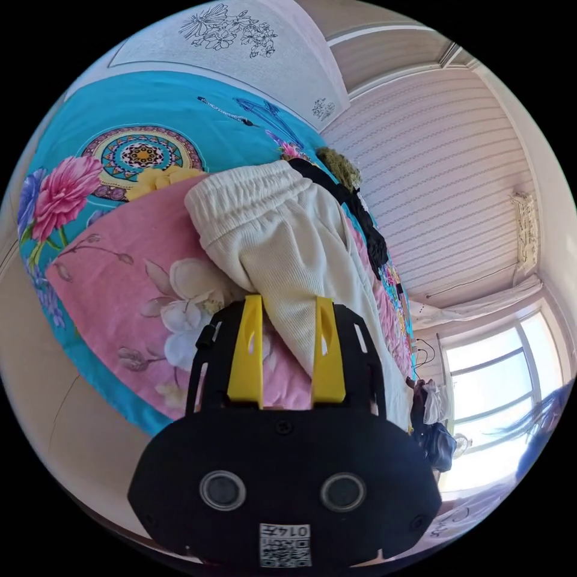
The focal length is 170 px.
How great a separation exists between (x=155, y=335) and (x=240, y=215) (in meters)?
0.121

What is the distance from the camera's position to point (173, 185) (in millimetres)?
129

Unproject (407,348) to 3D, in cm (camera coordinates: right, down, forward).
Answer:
(86.5, 39.7, 103.7)

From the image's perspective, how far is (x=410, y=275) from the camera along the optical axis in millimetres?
1608

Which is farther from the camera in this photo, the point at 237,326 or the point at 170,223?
the point at 170,223

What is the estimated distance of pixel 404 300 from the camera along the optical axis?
4.488 ft

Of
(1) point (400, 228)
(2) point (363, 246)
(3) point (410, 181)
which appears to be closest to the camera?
(2) point (363, 246)

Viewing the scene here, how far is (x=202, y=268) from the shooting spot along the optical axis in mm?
136

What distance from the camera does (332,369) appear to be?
0.235 ft

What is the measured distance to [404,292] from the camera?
5.093 feet

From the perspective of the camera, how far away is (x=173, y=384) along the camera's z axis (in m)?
0.100

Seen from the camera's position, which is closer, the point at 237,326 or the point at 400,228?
the point at 237,326

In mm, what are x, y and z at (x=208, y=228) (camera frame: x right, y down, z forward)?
(-67, -54, 124)

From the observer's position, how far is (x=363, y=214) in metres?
0.790

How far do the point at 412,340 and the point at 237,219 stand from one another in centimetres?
142.7

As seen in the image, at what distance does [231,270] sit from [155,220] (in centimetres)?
8.5

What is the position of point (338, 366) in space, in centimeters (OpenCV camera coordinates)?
(2.2, 3.3, 7.2)

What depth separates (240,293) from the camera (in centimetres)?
15.5

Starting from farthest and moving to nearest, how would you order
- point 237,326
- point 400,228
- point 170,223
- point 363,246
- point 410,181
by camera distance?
point 400,228 → point 410,181 → point 363,246 → point 170,223 → point 237,326

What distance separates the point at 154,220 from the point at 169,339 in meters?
0.102

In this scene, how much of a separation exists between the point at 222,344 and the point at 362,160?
1.734 m

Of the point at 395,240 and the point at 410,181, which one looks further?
the point at 395,240

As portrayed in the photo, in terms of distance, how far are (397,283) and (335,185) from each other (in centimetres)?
116.6
